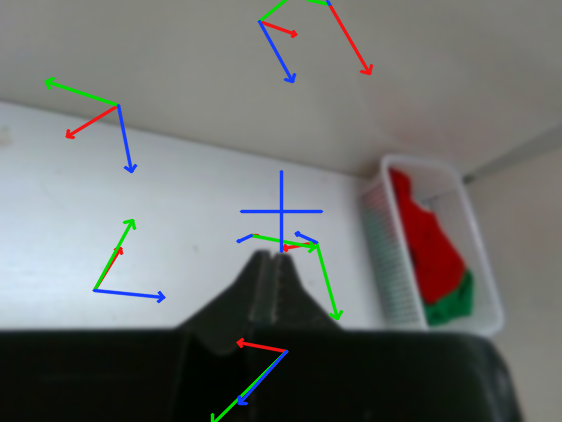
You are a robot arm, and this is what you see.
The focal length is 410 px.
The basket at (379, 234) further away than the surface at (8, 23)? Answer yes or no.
yes
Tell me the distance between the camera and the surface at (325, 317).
9.0 centimetres
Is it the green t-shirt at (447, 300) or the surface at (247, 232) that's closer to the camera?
the surface at (247, 232)
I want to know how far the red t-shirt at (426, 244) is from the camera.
77.1 centimetres
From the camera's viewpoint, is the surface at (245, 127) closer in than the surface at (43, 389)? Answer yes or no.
no
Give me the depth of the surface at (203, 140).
63.7 centimetres
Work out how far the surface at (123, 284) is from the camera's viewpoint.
50.2 centimetres
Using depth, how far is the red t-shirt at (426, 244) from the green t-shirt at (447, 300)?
12.1 centimetres
